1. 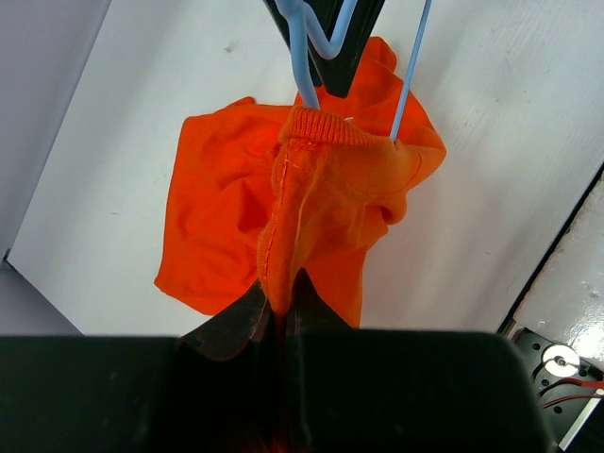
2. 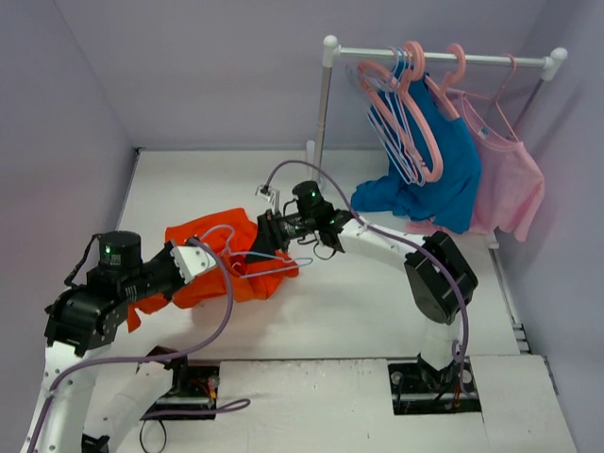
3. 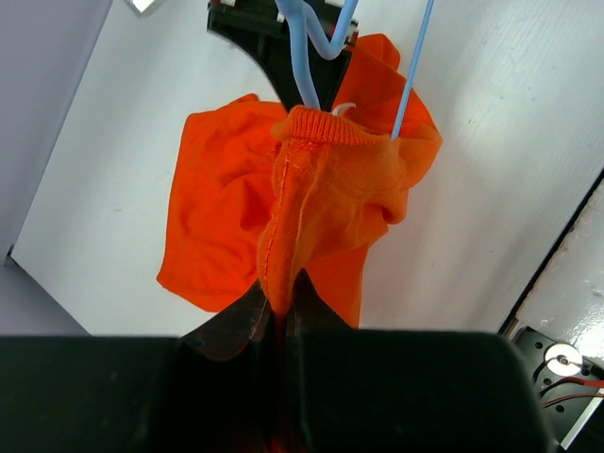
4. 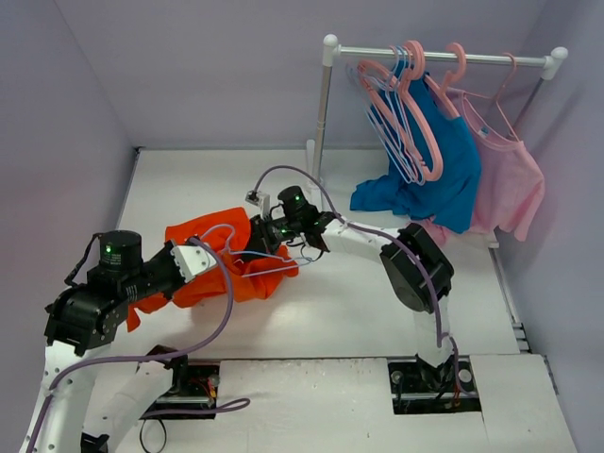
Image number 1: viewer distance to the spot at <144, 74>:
53.6cm.
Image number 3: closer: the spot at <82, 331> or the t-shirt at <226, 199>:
The t-shirt at <226, 199>.
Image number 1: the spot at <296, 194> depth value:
10.7cm.
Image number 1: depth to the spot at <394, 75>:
36.7cm.
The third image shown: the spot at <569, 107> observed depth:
33.4cm.
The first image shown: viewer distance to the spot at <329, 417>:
3.0cm.
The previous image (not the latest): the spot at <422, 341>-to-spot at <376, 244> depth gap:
36.6cm.
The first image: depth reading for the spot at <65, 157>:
59.7cm.
